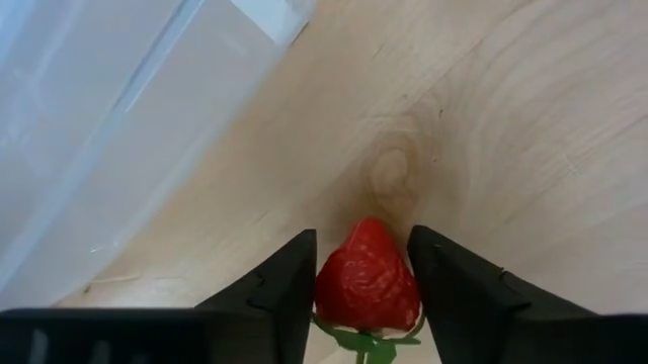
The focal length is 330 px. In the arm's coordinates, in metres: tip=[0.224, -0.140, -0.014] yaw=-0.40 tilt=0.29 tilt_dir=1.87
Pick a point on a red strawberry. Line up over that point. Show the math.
Red strawberry: pixel (367, 278)
Where the gripper would land: (357, 242)
Gap right in the image ~ 0.005 m
Gap up in the image ~ -0.002 m
Image right, in the arm's axes = (cos(yaw), sin(yaw)) = (cos(-0.40), sin(-0.40)) = (0.921, -0.389)
Image up, in the arm's axes = (-sin(yaw), cos(yaw)) = (0.389, 0.921)
Move = gap right * image right + gap up * image up = 0.005 * (0.921, -0.389) + (-0.002) * (0.389, 0.921) = (0.004, -0.004) m
Goal = tip + move = (0.224, -0.140) + (0.004, -0.004) = (0.228, -0.144) m
Length of the move = sqrt(0.004**2 + (-0.004)**2) = 0.006 m
Lined up before the move (within 0.02 m)? 0.006 < 0.02, so yes
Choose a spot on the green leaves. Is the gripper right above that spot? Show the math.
Green leaves: pixel (370, 345)
Where the gripper would land: (357, 242)
Gap right in the image ~ 0.006 m
Gap up in the image ~ -0.022 m
Image right, in the arm's axes = (cos(yaw), sin(yaw)) = (cos(-0.40), sin(-0.40)) = (0.921, -0.389)
Image up, in the arm's axes = (-sin(yaw), cos(yaw)) = (0.389, 0.921)
Move = gap right * image right + gap up * image up = 0.006 * (0.921, -0.389) + (-0.022) * (0.389, 0.921) = (-0.003, -0.023) m
Goal = tip + move = (0.224, -0.140) + (-0.003, -0.023) = (0.221, -0.163) m
Length of the move = sqrt((-0.003)**2 + (-0.023)**2) = 0.023 m
Lined up (within 0.02 m)? 0.023 >= 0.02, so no
